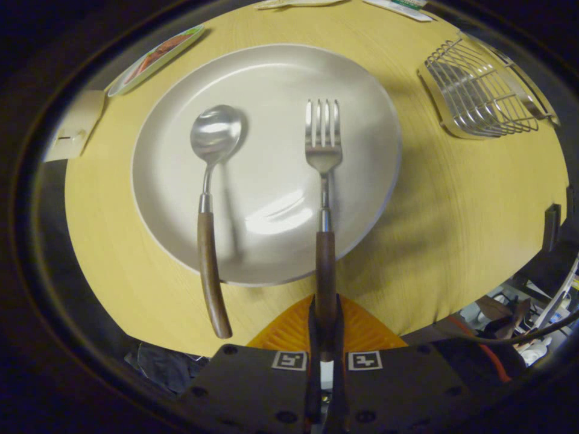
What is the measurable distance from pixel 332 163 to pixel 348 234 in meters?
0.054

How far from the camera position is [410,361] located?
0.044 m

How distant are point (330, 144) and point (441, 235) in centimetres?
12.5

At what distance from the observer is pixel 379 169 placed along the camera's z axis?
113 mm

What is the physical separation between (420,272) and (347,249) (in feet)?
0.288

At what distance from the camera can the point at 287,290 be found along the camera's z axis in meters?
0.155

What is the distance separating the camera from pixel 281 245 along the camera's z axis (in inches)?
5.58

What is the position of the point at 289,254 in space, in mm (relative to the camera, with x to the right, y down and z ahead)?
(-1, 30, 137)

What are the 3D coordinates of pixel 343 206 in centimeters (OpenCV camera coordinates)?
(3.6, -0.8, 12.8)

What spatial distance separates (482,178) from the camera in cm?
11.5

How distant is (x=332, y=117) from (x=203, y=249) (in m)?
0.135

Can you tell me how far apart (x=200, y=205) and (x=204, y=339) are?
19.8cm

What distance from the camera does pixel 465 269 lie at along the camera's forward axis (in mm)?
129

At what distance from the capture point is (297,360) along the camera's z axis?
58 millimetres

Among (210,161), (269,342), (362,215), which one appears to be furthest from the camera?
(210,161)

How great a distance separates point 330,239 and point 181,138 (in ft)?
0.527

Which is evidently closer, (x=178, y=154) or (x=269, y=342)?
(x=269, y=342)

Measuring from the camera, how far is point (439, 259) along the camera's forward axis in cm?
13.2

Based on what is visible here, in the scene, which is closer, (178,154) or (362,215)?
(362,215)

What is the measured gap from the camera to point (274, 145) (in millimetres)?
140

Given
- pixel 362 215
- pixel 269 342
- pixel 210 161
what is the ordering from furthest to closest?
pixel 210 161 > pixel 362 215 > pixel 269 342

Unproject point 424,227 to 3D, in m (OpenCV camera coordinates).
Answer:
(0.107, 0.009, 0.131)

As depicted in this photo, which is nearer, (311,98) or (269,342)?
(269,342)
